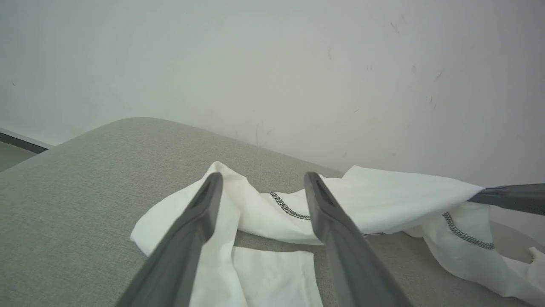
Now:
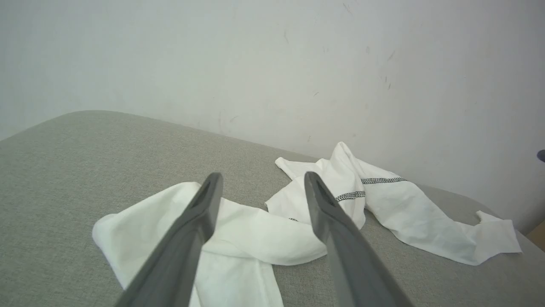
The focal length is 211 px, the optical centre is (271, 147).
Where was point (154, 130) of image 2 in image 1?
[200, 139]
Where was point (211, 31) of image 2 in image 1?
[257, 48]
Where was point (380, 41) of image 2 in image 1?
[427, 60]
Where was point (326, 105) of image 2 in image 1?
[366, 123]
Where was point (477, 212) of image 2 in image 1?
[530, 248]
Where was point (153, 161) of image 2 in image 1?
[201, 171]
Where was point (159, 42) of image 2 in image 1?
[208, 57]
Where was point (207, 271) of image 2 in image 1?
[256, 288]
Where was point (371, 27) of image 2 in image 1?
[419, 46]
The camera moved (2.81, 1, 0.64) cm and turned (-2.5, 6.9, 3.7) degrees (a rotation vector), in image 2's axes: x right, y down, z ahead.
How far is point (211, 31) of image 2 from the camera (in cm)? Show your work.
In image 1: (257, 48)
Lens distortion: small
Corrected for the turn = (257, 48) rotated by (2.5, -6.9, -3.7) degrees = (224, 37)
Shift in x = 224 - 211 = 13 px
Pixels from centre = 224 - 271 = -47 px
Depth = (focal length × move right - pixels from centre × move ahead) / shift = (211 × 2.81 - (-47) × 0.64) / 13 = (592.91 - (-30.08)) / 13 = 622.99 / 13 = 47.9 cm
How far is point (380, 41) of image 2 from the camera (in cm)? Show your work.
In image 1: (427, 60)
Lens distortion: small
Corrected for the turn = (427, 60) rotated by (2.5, -6.9, -3.7) degrees = (388, 47)
Shift in x = 388 - 380 = 8 px, too small to triangulate
Depth ≈ 49.6 cm
